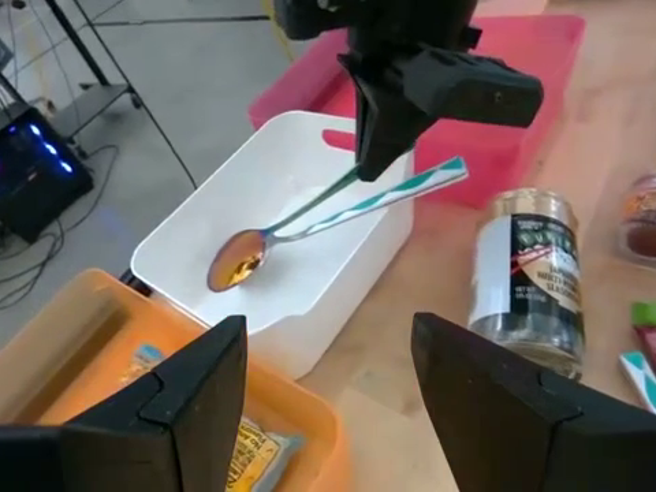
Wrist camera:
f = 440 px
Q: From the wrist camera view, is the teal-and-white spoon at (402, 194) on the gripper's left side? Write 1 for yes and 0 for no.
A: 0
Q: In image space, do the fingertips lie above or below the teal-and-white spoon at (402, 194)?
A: below
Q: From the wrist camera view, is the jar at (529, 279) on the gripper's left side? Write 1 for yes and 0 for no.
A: 0
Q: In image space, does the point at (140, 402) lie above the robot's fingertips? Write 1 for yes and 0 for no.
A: 0
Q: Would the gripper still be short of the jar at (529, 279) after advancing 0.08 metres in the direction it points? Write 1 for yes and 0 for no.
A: 1
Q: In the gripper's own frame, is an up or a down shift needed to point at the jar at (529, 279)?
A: down
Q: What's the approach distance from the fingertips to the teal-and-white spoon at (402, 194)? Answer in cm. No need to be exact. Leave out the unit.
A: 19
